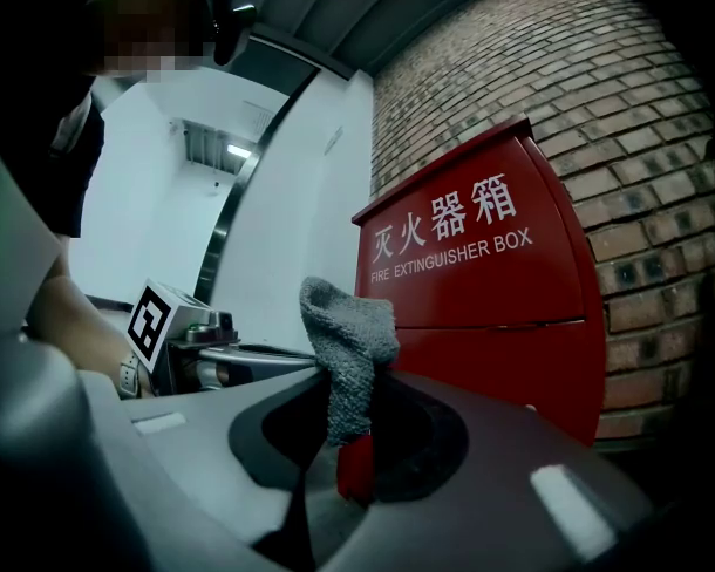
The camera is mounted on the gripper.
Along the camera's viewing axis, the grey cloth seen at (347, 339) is 9.6 cm out.
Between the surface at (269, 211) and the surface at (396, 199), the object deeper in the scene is the surface at (269, 211).
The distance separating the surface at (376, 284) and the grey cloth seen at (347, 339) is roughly 19.8 cm.
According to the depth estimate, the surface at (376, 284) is 28.8 cm from the camera.
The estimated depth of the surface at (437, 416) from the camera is 5.6 cm.
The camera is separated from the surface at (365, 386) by 8.9 cm.
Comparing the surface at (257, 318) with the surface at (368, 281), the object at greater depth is the surface at (257, 318).
